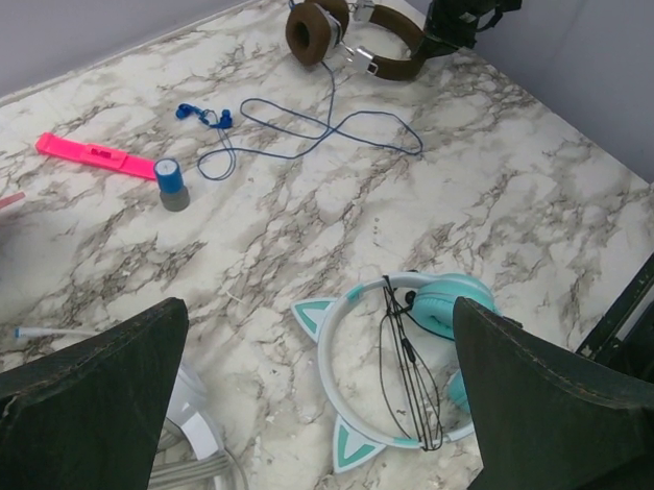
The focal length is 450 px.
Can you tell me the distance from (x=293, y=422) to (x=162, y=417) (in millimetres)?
339

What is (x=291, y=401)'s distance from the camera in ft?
1.481

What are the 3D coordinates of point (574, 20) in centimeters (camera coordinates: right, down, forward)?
(35.9, -32.6, 64.1)

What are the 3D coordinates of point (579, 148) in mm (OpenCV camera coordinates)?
(385, -147, 672)

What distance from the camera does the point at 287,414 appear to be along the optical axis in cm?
44.5

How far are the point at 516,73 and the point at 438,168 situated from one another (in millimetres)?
276

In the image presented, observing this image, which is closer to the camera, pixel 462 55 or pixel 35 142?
pixel 35 142

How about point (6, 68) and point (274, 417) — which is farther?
point (6, 68)

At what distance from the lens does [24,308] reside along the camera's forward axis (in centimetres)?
47.0

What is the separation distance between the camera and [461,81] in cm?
71.4

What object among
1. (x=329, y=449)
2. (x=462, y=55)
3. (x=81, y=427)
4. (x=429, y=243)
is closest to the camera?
(x=81, y=427)

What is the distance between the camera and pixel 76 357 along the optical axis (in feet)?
0.308

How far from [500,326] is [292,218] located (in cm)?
45.8

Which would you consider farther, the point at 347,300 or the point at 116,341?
the point at 347,300

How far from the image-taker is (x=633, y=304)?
1.799 ft

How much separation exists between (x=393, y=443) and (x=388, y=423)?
0.141ft

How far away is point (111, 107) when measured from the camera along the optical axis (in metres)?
0.611

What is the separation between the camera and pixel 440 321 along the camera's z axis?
1.545ft

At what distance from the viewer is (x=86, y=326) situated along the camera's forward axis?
46.7cm

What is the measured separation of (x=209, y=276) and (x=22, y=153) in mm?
289

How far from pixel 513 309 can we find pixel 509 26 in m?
0.472

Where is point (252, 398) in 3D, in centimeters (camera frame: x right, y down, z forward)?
(-7.3, 15.3, 44.9)

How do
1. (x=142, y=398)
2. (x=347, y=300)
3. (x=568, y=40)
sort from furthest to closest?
(x=568, y=40), (x=347, y=300), (x=142, y=398)
